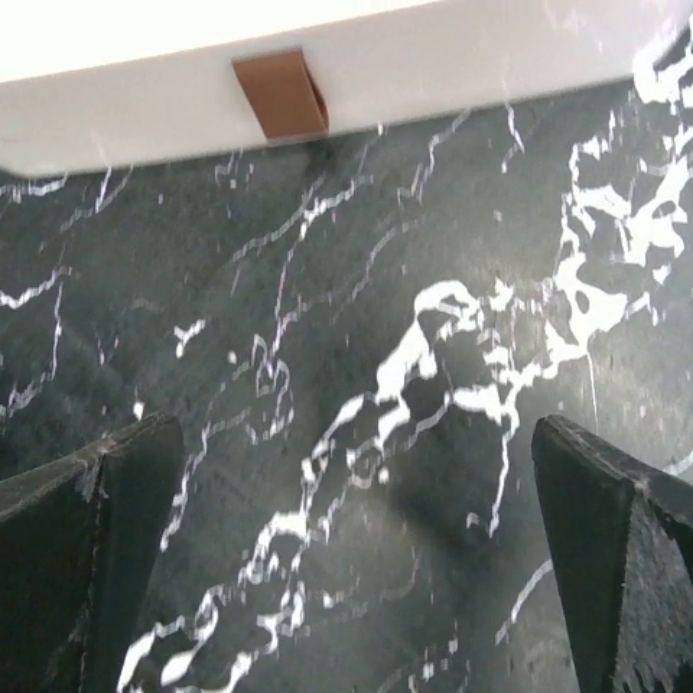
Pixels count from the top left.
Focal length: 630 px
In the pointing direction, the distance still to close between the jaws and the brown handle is 10cm.
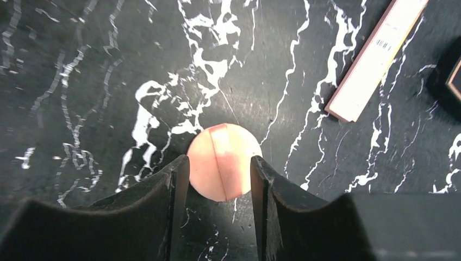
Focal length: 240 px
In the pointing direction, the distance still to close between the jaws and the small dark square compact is 8cm.
